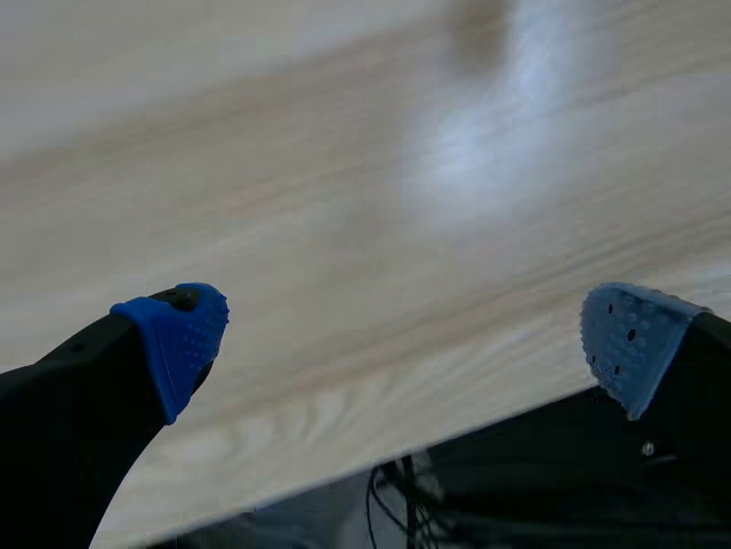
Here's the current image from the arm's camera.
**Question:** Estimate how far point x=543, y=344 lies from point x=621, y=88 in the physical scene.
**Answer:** 0.14 m.

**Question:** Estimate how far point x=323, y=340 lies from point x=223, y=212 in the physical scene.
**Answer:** 0.08 m.

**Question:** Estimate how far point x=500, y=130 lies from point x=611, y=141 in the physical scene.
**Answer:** 0.05 m.

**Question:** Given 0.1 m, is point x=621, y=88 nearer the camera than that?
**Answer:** No.

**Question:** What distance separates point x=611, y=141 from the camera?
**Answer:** 0.22 m.

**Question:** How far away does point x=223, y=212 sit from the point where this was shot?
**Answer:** 0.22 m.

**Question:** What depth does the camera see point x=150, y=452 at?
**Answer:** 0.20 m.

